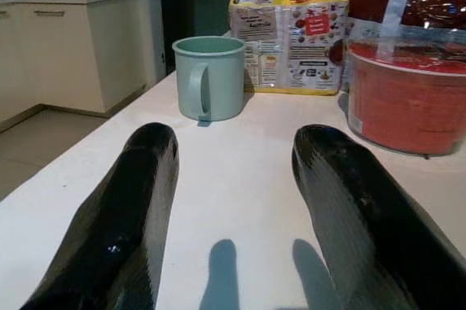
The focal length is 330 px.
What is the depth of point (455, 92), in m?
0.26
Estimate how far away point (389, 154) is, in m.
0.30
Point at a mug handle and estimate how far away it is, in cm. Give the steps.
Pixel: (197, 74)
Endpoints: (197, 64), (198, 115)
Size in pixels = √((198 − 197)² + (115 − 64)²) = 51 px
Physical size ≈ 5.5 cm
Depth = focal length × physical size ÷ size in pixels = 330 × 5.5 ÷ 51 = 35.6 cm
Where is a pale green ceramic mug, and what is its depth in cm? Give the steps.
Pixel: (209, 61)
Endpoints: (177, 78), (243, 78)
Size in pixels = 243 − 177 = 66 px
Physical size ≈ 7.3 cm
Depth = focal length × physical size ÷ size in pixels = 330 × 7.3 ÷ 66 = 36.5 cm
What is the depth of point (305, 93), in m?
0.43
